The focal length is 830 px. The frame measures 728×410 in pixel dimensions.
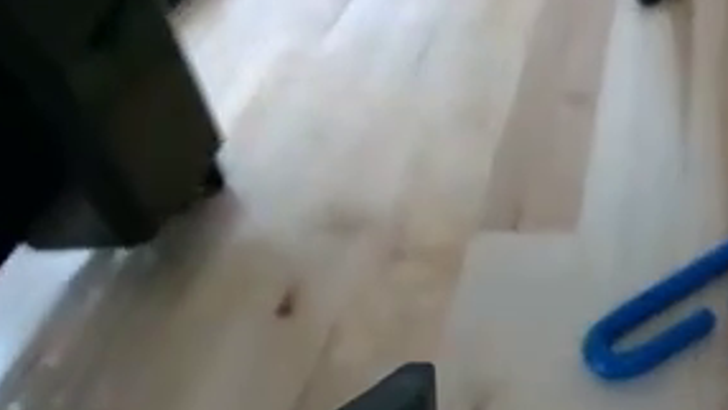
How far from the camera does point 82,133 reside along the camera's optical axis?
1.052ft

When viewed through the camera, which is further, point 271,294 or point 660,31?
point 660,31

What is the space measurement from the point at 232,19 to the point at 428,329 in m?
0.34

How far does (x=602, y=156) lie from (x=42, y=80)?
0.22m

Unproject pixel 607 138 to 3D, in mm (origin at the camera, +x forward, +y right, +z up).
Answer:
(362, 110, 30)

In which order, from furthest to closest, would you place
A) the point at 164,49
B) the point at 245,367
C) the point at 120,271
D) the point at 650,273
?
the point at 120,271 → the point at 164,49 → the point at 245,367 → the point at 650,273

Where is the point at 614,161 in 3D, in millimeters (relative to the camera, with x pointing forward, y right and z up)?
(349, 109, 19)

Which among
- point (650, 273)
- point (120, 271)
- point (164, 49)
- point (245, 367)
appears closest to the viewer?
point (650, 273)

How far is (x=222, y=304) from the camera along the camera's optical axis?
14.02 inches

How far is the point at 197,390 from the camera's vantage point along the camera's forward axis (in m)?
0.32

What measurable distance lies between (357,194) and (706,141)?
6.22 inches

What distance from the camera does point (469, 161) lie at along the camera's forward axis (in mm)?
382

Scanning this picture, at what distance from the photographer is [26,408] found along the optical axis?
13.57 inches

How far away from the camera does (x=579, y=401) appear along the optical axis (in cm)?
26.0

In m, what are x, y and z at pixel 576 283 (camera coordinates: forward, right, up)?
(0.300, 0.080, -0.029)

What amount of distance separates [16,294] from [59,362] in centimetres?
6.4

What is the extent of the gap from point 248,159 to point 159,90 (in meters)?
0.09

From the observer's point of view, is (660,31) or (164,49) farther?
(660,31)

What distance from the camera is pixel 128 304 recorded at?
0.38 m

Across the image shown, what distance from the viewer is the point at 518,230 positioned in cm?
33.4

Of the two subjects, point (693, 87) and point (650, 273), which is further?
point (693, 87)

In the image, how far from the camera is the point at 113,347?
35.7 cm

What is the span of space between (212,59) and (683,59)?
290 millimetres
